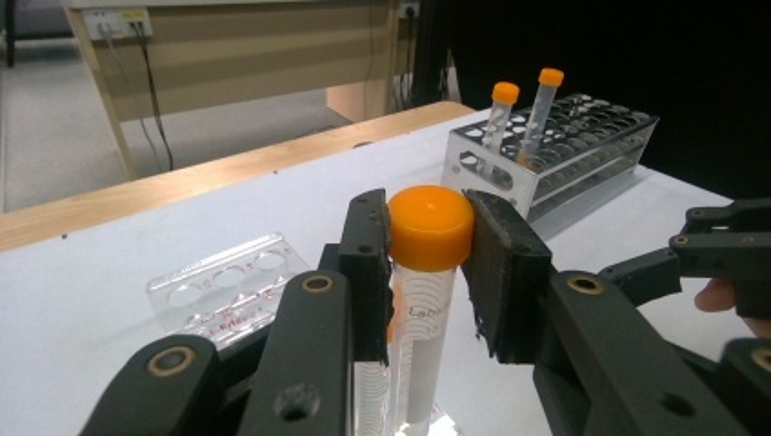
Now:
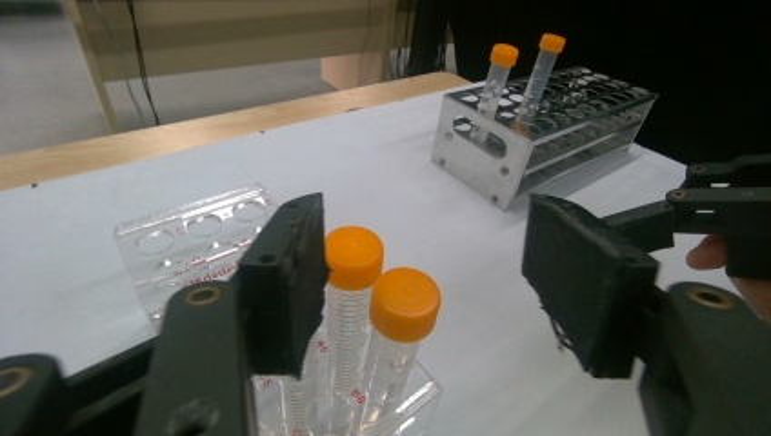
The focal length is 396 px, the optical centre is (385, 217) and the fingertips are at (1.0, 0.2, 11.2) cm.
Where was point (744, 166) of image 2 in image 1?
[742, 210]
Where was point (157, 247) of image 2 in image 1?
[186, 301]
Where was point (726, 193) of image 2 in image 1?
[727, 238]
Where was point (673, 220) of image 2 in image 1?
[678, 266]
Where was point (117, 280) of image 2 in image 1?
[148, 331]
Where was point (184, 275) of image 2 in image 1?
[209, 323]
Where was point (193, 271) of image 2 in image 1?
[217, 319]
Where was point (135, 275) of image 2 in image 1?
[167, 329]
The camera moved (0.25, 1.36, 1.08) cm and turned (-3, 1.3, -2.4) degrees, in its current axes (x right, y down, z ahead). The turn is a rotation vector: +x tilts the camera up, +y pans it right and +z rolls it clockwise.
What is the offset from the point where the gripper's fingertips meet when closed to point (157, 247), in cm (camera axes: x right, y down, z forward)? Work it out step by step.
In image 1: (186, 301)
Lens distortion: small
With the camera's turn undone = (186, 301) rotated by (3, -1.3, 2.4) degrees = (174, 272)
Shift in y = 272 - 247 = 25 px
Pixels from centre = 272 - 217 = 55 px
Depth = (focal length · move down - pixels from centre · move ahead) / shift = (396 · 1.36 - 55 · 1.08) / 25 = (538.56 - 59.4) / 25 = 479.16 / 25 = 19.2 cm
Right of the camera = (x - centre x) · depth / focal length = (157 - 385) · 19.2 / 396 = -11.1 cm
Down from the camera = (y - centre y) · depth / focal length = (247 - 217) · 19.2 / 396 = 1.5 cm
Offset = (right, down, depth) - fingertips = (-11.1, 1.5, 19.2) - (1.0, 0.2, 11.2) = (-12.1, 1.3, 8.0) cm
Is that point where the fingertips would close? no
